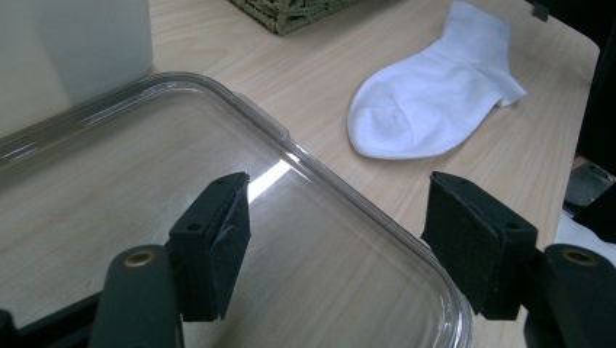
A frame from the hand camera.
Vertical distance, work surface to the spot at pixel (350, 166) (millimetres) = 0
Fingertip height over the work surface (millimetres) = 46
